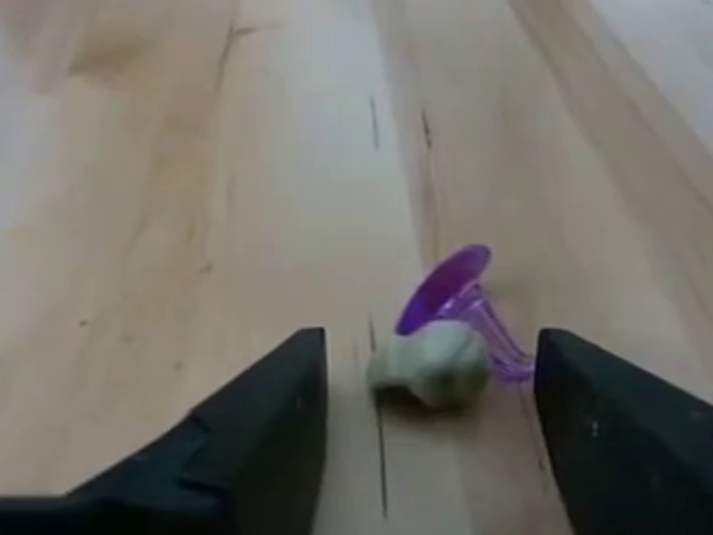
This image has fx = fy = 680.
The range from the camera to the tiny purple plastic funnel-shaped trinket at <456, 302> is 111 millimetres.
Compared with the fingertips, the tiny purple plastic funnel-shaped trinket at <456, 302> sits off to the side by 3 millimetres to the right.
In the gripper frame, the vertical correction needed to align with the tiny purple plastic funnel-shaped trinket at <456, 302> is 8 millimetres up.
